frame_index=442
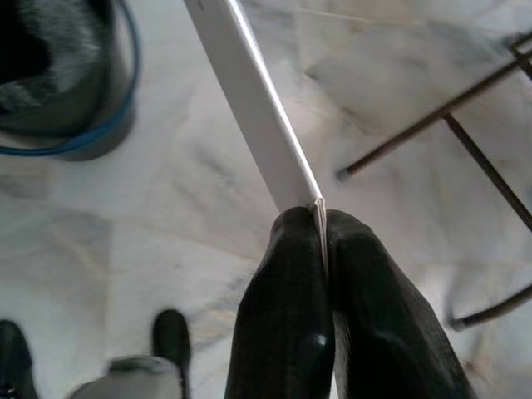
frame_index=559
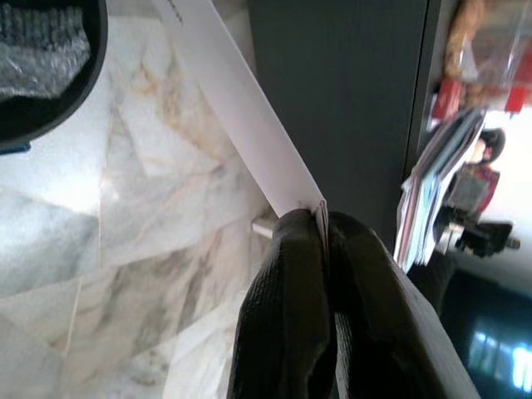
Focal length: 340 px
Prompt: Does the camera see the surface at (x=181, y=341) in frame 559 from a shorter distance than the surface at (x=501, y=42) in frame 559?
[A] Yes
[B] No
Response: B

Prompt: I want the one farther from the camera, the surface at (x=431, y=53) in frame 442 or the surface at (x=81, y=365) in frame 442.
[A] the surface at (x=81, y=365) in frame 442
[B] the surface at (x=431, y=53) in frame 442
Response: B

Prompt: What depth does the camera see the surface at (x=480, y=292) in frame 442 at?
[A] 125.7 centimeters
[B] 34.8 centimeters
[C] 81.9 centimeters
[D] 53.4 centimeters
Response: C

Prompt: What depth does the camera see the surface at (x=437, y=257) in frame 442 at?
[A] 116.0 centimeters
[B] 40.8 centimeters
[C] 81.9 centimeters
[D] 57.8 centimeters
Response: C

